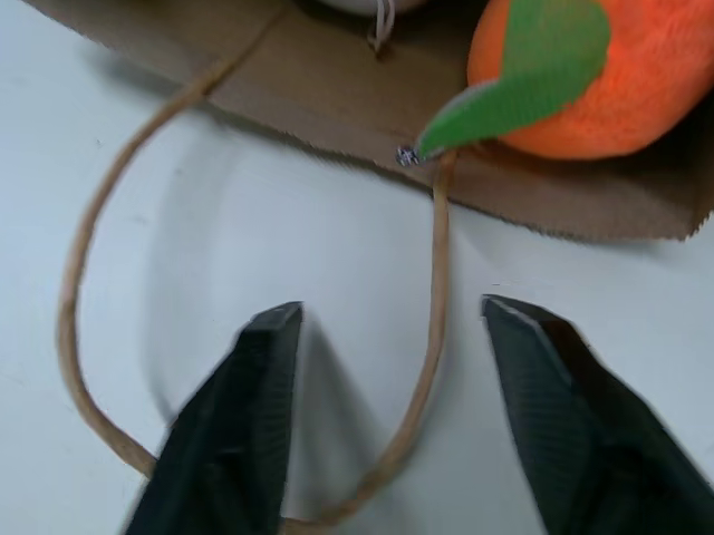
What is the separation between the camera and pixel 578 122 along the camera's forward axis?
11.0cm

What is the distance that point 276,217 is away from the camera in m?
0.125

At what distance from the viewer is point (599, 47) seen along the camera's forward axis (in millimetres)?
102

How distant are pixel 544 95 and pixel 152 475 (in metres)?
0.112

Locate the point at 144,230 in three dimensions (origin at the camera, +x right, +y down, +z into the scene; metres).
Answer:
(-0.056, -0.010, 0.119)

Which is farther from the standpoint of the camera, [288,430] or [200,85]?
[200,85]

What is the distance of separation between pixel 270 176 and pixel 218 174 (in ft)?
0.050

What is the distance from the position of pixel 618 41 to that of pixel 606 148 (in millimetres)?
26

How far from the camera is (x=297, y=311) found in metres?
0.099

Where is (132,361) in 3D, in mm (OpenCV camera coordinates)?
(-51, 22, 102)

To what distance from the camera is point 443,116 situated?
4.25 inches

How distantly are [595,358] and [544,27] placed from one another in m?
0.079

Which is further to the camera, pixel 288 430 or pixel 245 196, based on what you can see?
pixel 245 196

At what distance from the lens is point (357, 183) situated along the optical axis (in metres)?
0.130

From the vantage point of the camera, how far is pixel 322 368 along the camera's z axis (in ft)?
0.355

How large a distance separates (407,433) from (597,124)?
0.089m

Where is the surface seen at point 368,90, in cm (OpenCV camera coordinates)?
(0.5, -5.5, 13.6)

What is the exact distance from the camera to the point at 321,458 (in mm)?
99

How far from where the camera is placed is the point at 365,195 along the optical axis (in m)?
0.128

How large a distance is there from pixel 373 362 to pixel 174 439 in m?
0.054

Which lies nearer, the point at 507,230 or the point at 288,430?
the point at 288,430
